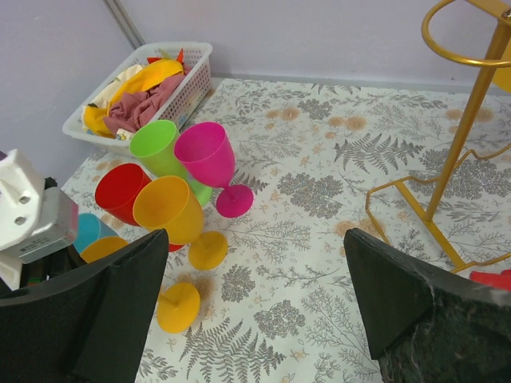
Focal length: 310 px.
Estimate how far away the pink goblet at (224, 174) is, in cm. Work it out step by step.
Real size ≈ 18.1 cm
Edges: (189, 128), (250, 207)
Size in pixels = √((250 − 189)² + (207 − 128)²) = 100 px
Distance = focal length × real size ÷ size in pixels = 310 × 18.1 ÷ 100 = 56.1 cm
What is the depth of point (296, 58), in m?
0.739
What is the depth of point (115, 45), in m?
0.875
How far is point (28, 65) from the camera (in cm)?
70.5
